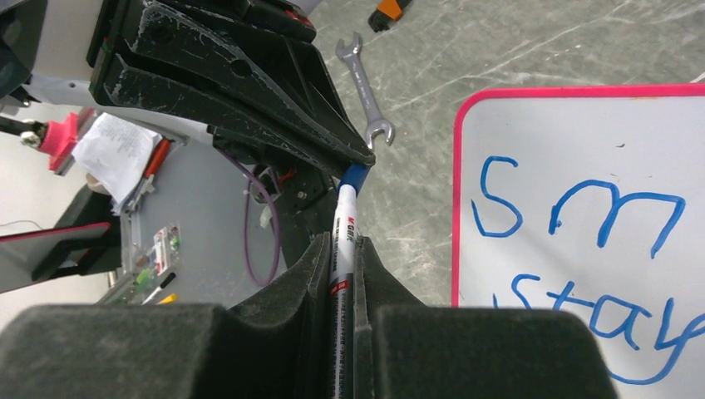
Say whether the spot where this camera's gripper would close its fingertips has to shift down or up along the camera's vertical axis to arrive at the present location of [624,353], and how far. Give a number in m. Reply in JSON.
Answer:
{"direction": "down", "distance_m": 0.079}

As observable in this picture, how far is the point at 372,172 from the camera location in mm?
488

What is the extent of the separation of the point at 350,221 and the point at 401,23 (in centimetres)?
47.1

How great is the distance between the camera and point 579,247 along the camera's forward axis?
0.728ft

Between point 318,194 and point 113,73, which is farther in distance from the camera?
point 318,194

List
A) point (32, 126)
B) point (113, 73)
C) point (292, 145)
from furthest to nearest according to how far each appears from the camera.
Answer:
point (32, 126) → point (292, 145) → point (113, 73)

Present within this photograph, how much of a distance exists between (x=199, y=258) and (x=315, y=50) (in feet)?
1.815

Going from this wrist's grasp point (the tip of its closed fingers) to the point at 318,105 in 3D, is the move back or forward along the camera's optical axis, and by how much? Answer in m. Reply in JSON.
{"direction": "forward", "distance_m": 0.047}

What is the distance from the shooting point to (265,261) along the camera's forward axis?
55.1 cm

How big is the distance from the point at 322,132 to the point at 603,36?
1.152ft

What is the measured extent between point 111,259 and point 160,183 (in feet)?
1.521

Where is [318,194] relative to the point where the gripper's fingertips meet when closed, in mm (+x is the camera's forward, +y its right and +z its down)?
(370, -52, -24)

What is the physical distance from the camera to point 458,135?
25.1 cm

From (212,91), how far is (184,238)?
0.609 metres

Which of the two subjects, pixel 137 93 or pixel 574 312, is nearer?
pixel 137 93

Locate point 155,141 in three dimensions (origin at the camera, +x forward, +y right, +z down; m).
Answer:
(0.834, -0.475, -0.131)

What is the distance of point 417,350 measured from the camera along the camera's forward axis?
0.103 ft

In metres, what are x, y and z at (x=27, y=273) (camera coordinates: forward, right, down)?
(0.945, -0.877, 0.201)

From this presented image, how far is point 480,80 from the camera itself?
431 millimetres

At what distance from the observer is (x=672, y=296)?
198mm

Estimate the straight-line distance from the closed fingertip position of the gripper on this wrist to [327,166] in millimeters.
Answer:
59

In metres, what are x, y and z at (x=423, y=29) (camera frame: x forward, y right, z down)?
(0.501, 0.090, -0.235)

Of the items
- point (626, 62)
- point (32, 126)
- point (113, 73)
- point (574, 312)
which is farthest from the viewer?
point (32, 126)

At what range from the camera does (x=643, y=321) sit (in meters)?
0.211

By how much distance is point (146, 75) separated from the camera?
0.150m

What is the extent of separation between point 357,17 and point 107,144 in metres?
0.764

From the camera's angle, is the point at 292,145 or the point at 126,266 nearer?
the point at 292,145
